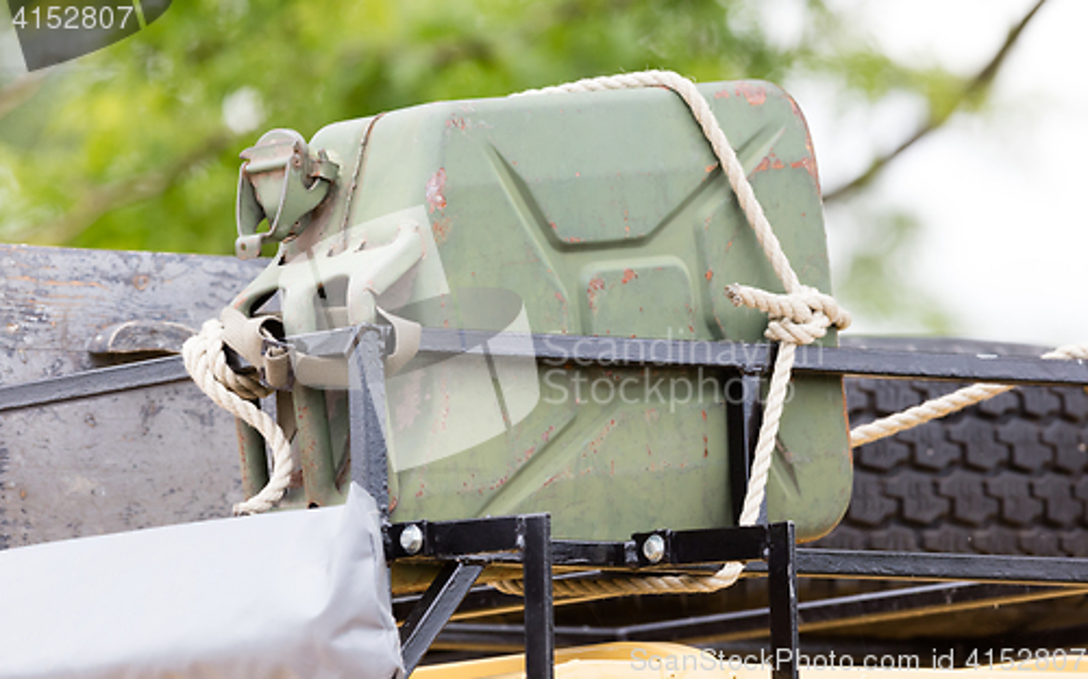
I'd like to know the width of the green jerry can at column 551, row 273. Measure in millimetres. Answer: around 307 mm
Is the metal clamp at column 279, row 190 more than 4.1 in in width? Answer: no
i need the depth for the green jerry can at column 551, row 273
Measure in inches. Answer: around 50.4 in
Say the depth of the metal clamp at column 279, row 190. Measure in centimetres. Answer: around 127.9 cm
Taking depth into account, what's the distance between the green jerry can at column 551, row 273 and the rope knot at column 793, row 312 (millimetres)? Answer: around 179 mm
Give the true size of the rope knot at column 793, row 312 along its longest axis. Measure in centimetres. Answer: around 9.3 cm
